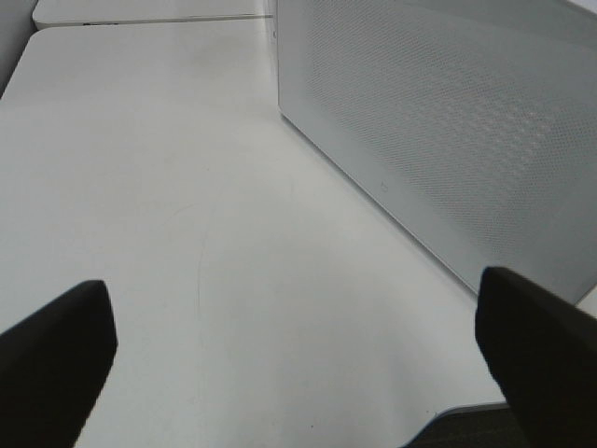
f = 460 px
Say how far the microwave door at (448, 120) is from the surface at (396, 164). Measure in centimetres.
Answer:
about 8.0 centimetres
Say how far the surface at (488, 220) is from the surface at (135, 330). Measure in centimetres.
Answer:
about 28.9 centimetres
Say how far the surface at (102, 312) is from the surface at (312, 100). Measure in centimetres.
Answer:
about 38.5 centimetres
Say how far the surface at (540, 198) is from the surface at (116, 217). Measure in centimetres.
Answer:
about 36.7 centimetres
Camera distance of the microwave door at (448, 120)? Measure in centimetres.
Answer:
about 32.8 centimetres
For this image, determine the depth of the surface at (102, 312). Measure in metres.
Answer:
about 0.115 metres
